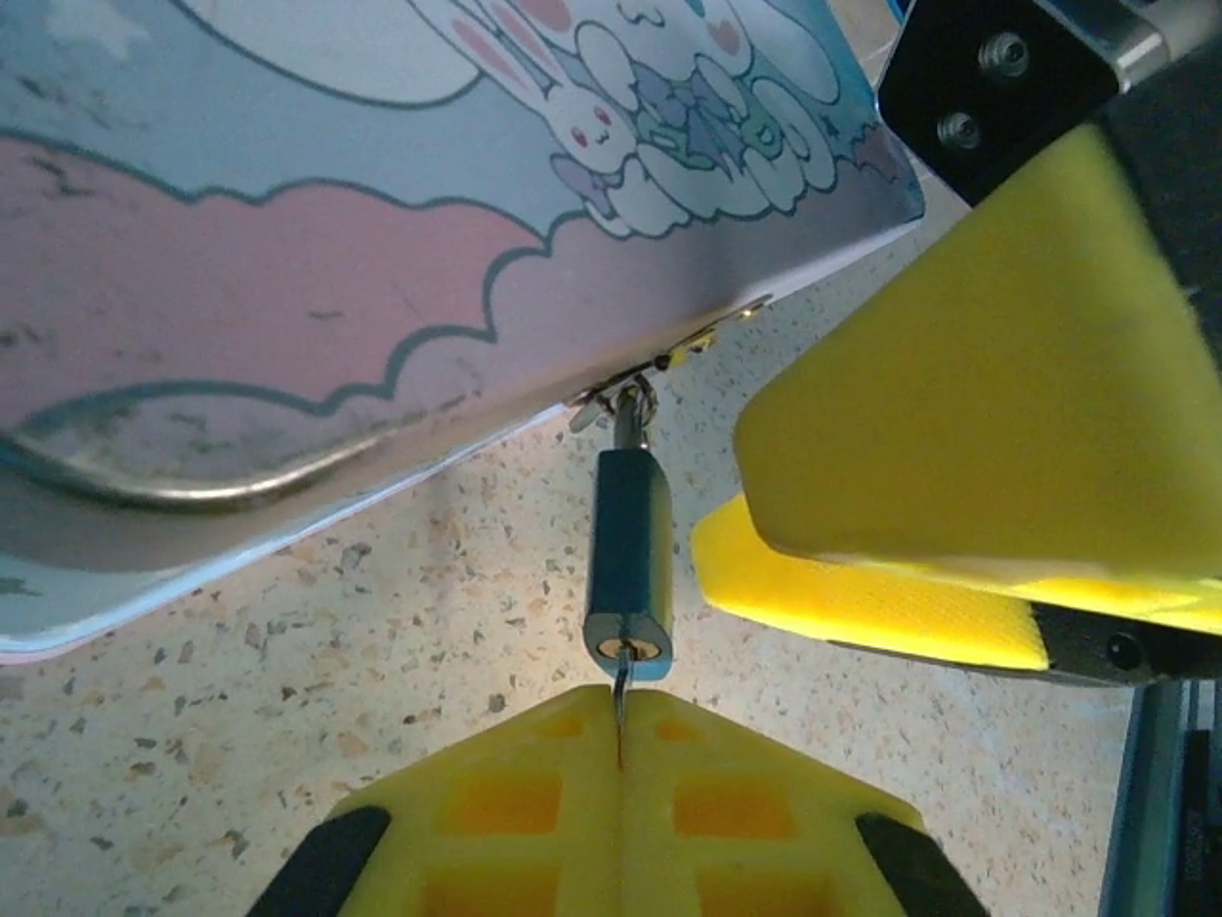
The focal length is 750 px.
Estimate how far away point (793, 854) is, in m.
0.058
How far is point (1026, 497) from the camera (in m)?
0.055
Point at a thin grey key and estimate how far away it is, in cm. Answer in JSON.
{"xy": [621, 694], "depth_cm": 8.6}
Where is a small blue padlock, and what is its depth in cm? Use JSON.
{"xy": [631, 551], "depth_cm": 9.5}
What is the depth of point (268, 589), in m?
0.114
